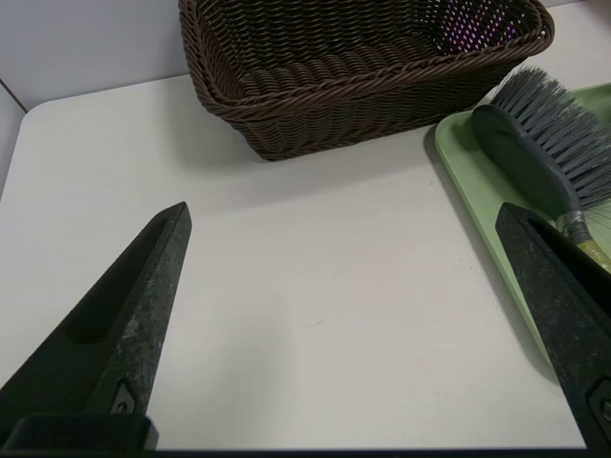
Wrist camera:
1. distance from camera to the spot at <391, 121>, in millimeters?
392 mm or so.
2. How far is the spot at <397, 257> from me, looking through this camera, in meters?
Somewhere near 0.337 m.
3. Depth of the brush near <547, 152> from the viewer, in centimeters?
Close to 32.2 cm.
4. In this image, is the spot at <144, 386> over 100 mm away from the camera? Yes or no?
no
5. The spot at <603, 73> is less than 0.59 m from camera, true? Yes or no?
yes
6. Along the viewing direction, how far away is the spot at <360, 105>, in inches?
Around 13.6 in.
